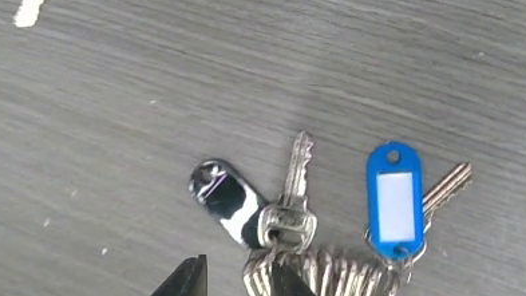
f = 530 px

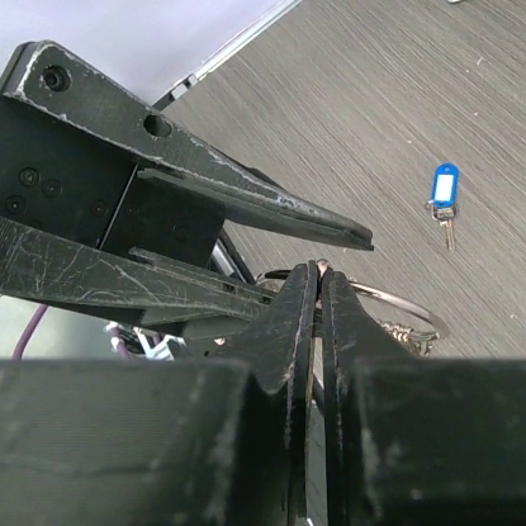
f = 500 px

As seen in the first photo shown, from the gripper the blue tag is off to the right.
